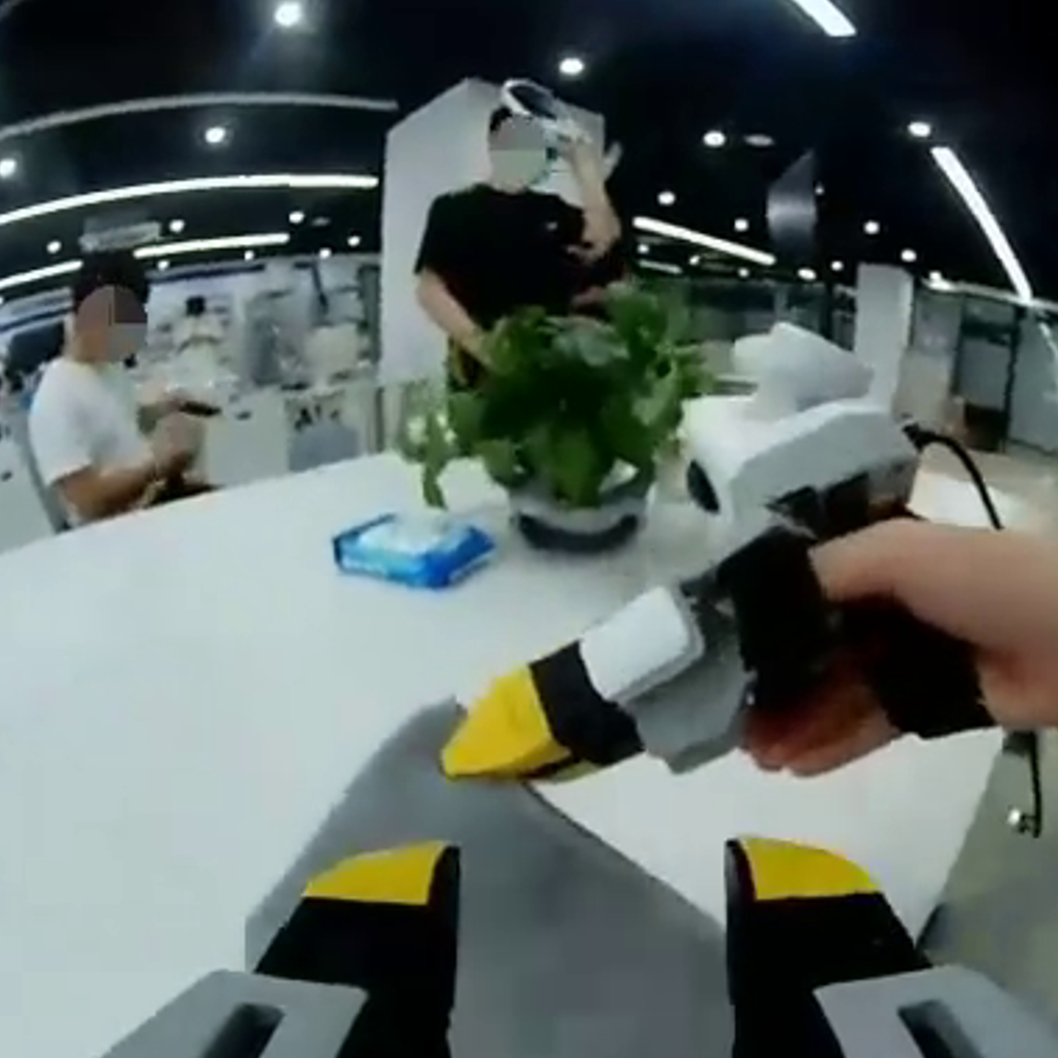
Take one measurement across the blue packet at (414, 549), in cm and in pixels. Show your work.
True size ≈ 19.0 cm
Opposite edges: (332, 549), (494, 549)
Size in the image = 494 − 332 = 162 px
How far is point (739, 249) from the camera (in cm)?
502.8
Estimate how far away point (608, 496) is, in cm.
66.1
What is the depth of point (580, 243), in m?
1.53
